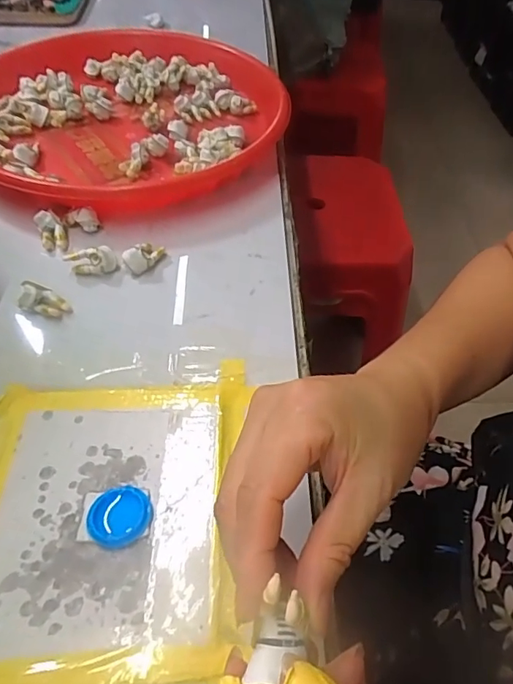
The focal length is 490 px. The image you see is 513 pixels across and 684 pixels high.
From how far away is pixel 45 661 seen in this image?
0.222 m

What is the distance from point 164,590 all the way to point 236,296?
7.54 inches

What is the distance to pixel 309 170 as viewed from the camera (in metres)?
0.845

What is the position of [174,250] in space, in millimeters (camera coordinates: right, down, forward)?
(-61, -70, 385)

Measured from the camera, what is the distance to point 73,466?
0.910 ft

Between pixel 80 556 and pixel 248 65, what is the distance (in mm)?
480

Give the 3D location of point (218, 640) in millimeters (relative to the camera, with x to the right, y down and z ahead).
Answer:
(-16, 131, 223)

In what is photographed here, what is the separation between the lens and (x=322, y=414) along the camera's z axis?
0.178 metres

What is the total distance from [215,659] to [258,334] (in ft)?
0.601

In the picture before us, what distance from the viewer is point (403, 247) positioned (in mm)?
769

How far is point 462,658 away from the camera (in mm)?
288

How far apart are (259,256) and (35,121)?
26.8 cm

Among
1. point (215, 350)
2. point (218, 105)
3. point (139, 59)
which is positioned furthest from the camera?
point (139, 59)

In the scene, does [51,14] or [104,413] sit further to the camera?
[51,14]

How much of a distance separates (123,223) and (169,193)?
4.4 centimetres

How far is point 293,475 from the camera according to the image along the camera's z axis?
0.170 meters

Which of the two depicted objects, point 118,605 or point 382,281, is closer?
point 118,605

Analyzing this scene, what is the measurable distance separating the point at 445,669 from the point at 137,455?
0.226 meters

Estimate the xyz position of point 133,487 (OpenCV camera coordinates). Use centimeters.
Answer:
(-6.2, 7.5, 26.7)

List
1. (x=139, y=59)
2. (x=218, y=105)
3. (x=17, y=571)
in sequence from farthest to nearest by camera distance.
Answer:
(x=139, y=59) → (x=218, y=105) → (x=17, y=571)

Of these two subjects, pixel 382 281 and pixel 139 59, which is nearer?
pixel 139 59

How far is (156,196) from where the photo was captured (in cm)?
39.3

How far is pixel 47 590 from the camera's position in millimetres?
239
